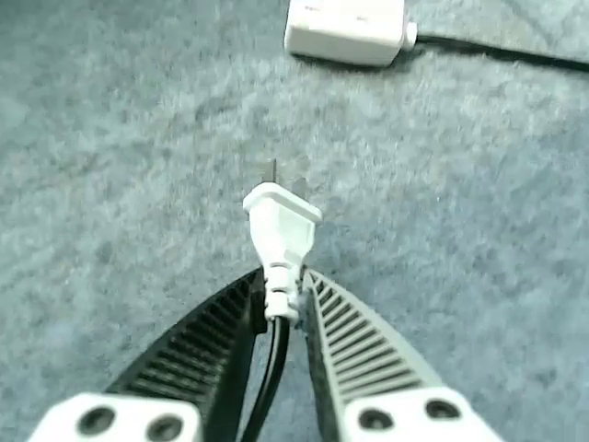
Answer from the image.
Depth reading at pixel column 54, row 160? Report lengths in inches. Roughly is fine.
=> 7 in
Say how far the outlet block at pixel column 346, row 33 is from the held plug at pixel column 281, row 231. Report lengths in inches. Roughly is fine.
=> 4 in
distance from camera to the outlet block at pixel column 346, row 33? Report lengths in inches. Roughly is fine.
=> 7 in
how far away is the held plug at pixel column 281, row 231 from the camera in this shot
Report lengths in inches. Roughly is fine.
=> 5 in
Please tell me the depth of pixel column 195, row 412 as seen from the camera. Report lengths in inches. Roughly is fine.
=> 3 in
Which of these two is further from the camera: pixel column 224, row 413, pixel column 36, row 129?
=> Pixel column 36, row 129
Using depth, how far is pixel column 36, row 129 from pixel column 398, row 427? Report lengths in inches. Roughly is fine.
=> 7 in
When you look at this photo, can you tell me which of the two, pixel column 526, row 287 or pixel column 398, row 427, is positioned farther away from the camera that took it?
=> Pixel column 526, row 287
